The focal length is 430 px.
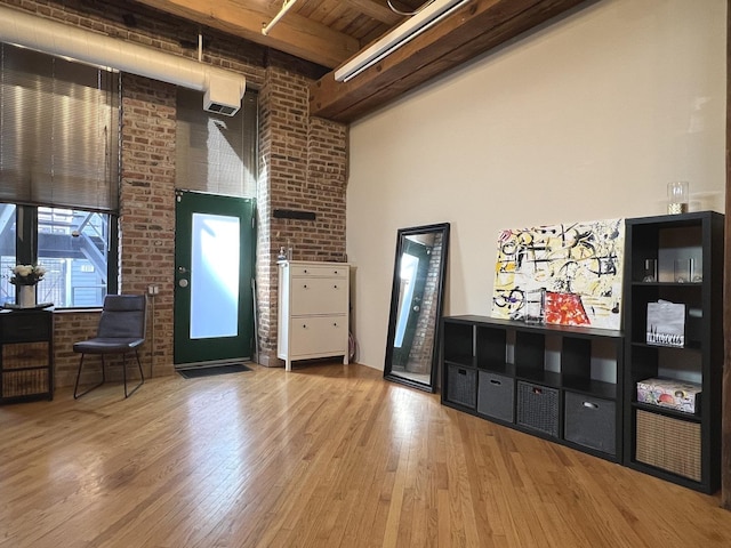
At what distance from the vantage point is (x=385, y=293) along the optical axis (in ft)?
16.3

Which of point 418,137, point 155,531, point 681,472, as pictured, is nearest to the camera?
point 155,531

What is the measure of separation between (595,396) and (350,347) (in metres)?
3.13

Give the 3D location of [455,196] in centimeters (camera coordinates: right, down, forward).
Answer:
(87, -75, 415)

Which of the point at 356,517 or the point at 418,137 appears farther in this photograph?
the point at 418,137

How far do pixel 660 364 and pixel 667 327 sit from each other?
426 mm

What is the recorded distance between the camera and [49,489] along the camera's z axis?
2.19 metres

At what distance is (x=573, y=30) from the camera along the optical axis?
3230 millimetres

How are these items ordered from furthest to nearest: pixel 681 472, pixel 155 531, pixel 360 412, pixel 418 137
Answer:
pixel 418 137 > pixel 360 412 > pixel 681 472 > pixel 155 531

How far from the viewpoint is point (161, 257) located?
4.66 m

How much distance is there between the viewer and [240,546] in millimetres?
1743

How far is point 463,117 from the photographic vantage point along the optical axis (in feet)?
13.4

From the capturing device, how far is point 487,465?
251 centimetres

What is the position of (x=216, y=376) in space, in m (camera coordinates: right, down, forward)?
(-1.61, 1.11, 4.62)

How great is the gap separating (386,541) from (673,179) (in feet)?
8.86

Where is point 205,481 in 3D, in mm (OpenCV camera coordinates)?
(-861, 1112, 2285)

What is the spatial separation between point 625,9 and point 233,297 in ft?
15.4

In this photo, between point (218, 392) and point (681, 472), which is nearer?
point (681, 472)

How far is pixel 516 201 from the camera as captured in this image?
3605 mm

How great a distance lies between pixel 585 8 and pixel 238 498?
3969 millimetres

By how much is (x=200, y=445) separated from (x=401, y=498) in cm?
139

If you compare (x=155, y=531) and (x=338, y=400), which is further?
(x=338, y=400)

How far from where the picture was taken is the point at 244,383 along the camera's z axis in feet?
14.2
